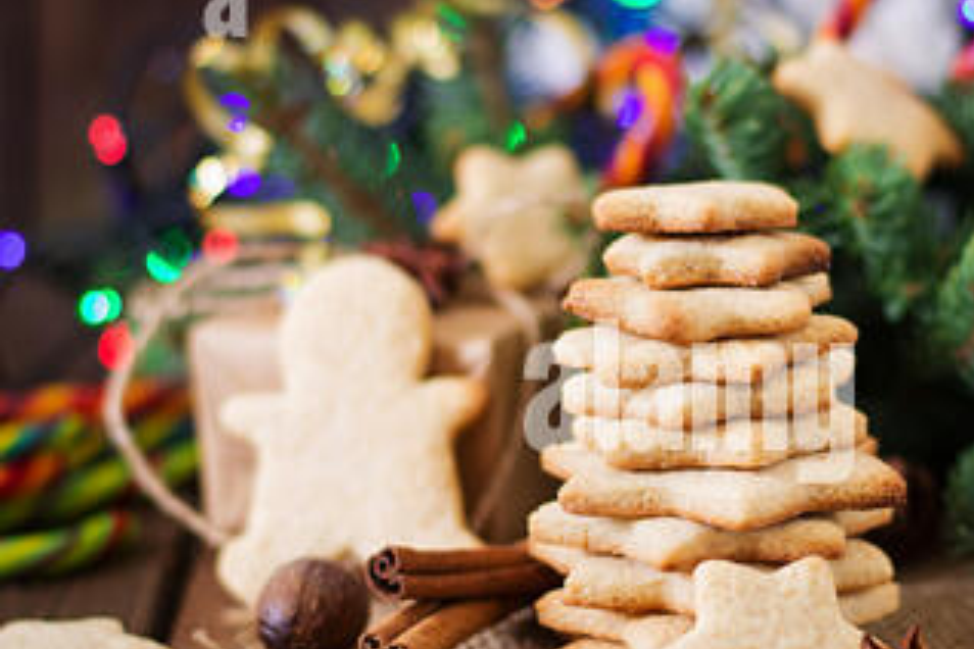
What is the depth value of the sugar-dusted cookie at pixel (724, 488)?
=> About 0.556 metres
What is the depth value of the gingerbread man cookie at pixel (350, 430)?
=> About 0.665 metres
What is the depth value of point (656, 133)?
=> About 0.705 metres
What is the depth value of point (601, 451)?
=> About 0.576 metres
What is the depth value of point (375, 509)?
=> About 0.659 metres
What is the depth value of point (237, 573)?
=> About 0.657 metres
